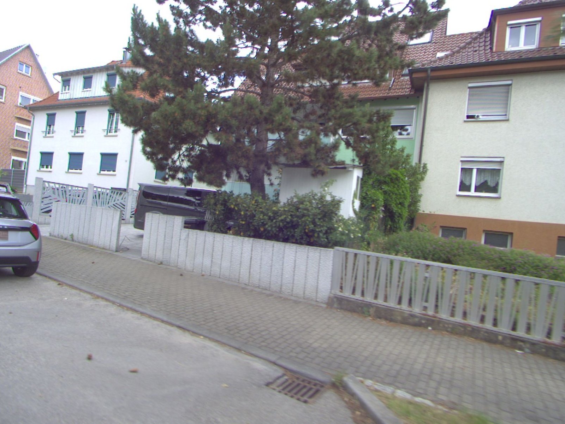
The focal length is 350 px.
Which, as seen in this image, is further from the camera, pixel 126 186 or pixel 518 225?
pixel 126 186

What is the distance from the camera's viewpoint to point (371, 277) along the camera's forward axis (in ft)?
20.3

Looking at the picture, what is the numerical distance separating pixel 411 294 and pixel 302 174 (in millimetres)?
4104

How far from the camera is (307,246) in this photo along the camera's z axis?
7.25 metres

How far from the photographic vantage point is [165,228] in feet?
28.2

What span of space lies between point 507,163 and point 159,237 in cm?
1291

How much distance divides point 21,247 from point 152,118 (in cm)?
393

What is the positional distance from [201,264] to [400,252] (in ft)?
15.1

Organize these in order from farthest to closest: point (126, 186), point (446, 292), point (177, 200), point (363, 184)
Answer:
point (126, 186) → point (177, 200) → point (363, 184) → point (446, 292)

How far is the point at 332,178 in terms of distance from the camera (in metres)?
8.68

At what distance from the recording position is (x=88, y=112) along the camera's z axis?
23.9m

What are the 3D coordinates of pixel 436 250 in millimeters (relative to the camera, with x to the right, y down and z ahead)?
(3389, 817, 7834)

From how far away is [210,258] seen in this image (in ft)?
25.9

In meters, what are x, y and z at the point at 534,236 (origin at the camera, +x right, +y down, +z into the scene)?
(9.14, 0.87, 13.11)

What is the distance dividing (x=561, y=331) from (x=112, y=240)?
9.71 m

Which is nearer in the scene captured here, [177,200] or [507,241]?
[177,200]

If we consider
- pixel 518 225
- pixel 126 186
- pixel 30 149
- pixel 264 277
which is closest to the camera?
pixel 264 277

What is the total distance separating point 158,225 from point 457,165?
11.8 meters

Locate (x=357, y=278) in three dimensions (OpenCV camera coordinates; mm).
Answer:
(1531, 1308, 7178)

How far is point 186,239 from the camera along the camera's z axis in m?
8.23

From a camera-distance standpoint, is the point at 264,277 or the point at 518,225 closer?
the point at 264,277

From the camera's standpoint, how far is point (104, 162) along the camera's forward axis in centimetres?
2297

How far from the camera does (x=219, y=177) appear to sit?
8.42 m
